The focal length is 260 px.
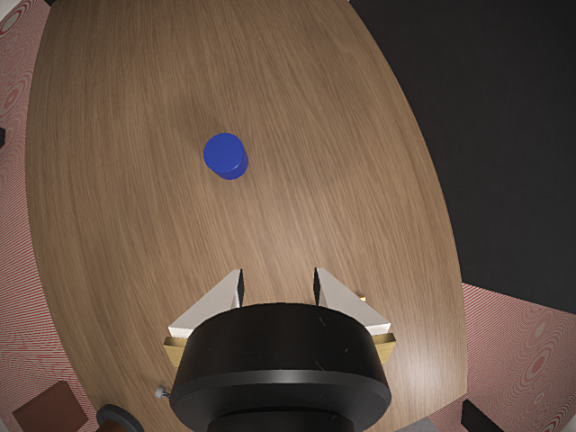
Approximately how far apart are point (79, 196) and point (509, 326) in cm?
227.4

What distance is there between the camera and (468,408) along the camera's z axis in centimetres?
110.3

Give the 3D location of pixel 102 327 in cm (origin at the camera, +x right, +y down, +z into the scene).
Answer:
(-26.1, 15.9, 27.0)

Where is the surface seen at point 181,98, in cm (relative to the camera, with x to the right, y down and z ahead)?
(-13.7, -15.4, 28.8)

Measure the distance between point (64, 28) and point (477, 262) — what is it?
124.2 centimetres

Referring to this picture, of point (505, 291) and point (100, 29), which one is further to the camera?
point (505, 291)

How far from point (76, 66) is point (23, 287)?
1961mm

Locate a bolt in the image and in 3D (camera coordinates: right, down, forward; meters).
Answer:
[162,392], at (-0.166, 0.240, 0.257)

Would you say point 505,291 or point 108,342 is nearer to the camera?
point 108,342

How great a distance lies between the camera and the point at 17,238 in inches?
44.18

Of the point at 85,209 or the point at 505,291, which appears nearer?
the point at 85,209

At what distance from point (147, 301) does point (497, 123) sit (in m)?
0.747

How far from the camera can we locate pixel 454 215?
698 mm

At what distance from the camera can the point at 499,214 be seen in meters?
0.501

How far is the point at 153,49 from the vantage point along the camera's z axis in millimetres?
290

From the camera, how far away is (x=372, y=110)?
296 mm

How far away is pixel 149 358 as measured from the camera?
271 millimetres

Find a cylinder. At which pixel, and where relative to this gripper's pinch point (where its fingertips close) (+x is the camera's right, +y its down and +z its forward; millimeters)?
(226,156), offset (-56, -97, 100)

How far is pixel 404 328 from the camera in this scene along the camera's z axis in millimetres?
285
